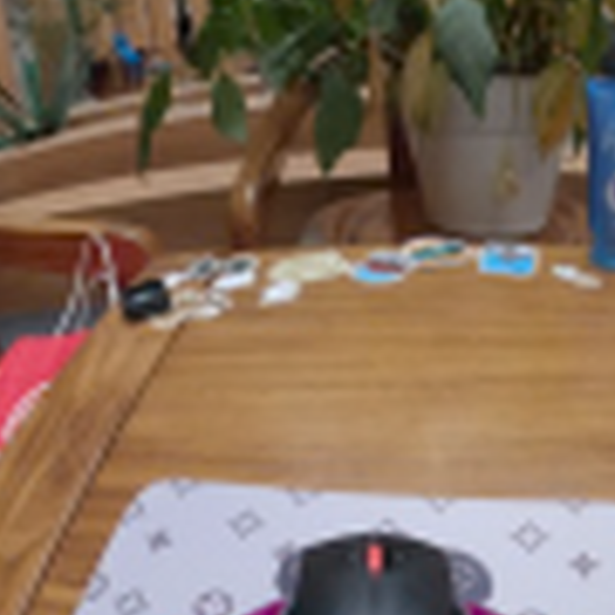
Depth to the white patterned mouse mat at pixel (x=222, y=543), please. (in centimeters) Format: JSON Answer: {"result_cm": 25.8}
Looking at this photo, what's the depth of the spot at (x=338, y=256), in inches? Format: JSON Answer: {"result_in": 20.9}
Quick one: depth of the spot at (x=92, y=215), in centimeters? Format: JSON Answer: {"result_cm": 164.5}
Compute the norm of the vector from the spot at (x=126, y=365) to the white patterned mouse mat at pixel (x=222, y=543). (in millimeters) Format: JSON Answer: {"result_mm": 189}
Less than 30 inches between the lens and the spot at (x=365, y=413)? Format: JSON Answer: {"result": true}
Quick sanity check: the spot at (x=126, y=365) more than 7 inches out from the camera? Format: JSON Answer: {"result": true}
